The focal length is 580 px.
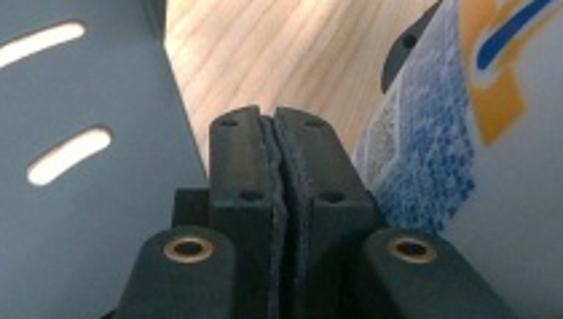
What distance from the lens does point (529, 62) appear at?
9.1 centimetres

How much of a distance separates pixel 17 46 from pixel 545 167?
0.153m

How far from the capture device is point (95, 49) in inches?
6.91

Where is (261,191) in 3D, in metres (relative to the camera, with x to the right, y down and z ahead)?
(-0.003, 0.005, 0.083)

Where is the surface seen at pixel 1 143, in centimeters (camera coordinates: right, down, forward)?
(-7.8, -0.4, 15.3)

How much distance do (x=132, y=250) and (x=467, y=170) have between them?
9.2 cm

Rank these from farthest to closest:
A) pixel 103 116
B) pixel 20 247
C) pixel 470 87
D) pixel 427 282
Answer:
pixel 103 116 > pixel 20 247 > pixel 470 87 > pixel 427 282

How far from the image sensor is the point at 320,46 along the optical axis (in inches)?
7.76

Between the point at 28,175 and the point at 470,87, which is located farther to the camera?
the point at 28,175

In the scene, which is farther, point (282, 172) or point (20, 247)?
point (20, 247)

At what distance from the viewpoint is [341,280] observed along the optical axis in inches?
3.26

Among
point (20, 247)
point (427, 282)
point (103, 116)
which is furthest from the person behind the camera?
point (103, 116)

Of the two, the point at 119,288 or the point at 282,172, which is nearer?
the point at 282,172

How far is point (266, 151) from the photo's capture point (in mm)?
98

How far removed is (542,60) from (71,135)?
0.120 m

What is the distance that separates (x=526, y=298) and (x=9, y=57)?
15.3 cm

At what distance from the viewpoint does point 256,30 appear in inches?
7.67

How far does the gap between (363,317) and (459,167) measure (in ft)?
0.084

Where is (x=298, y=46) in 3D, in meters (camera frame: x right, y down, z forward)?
(0.005, -0.038, 0.195)

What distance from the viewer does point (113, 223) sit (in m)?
0.149

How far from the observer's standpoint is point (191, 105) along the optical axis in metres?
0.174

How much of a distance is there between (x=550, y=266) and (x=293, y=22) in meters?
0.142

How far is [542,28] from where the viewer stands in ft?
0.297
